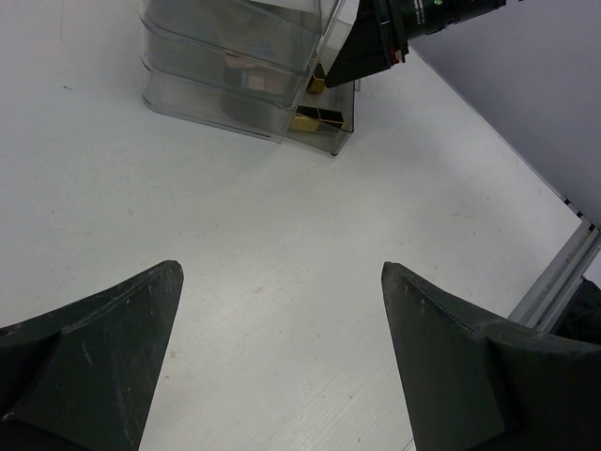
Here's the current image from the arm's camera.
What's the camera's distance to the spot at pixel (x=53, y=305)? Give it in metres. Around 0.318 metres
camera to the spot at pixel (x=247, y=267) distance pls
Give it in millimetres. Around 392 millimetres
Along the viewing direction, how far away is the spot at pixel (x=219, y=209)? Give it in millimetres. Around 414 millimetres
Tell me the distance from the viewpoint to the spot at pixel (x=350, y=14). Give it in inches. Around 27.3 inches
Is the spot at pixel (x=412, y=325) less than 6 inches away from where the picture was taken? Yes
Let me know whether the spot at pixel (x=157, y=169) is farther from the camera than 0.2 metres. Yes
